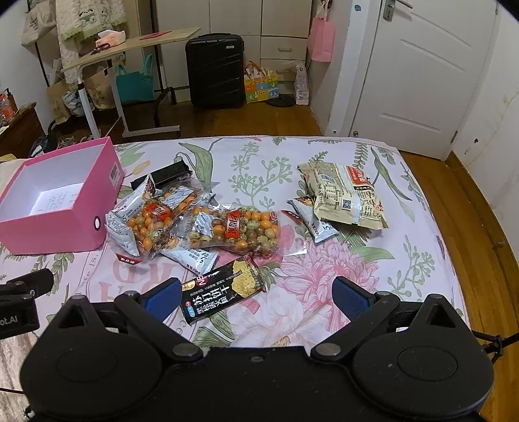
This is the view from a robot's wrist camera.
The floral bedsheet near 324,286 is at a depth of 34.2 cm.
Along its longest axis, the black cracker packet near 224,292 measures 11.8 cm.
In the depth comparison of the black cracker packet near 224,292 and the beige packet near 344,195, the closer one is the black cracker packet.
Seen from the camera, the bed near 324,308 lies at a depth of 30.8 cm.
